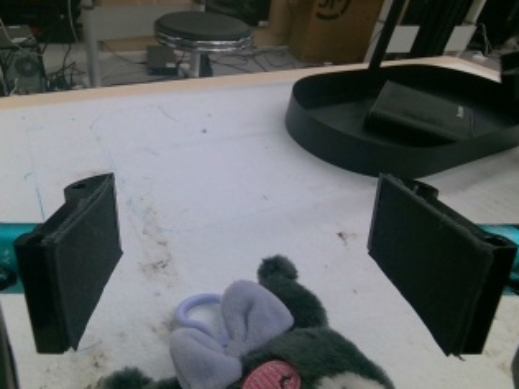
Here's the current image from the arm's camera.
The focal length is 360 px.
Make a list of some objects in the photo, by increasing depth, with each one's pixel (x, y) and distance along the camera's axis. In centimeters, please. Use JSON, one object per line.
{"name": "dark green plush toy", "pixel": [280, 335], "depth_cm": 12.1}
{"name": "black box", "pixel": [401, 112], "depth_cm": 35.6}
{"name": "black round stool", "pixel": [201, 35], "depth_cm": 103.4}
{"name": "black box", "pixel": [161, 59], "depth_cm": 217.6}

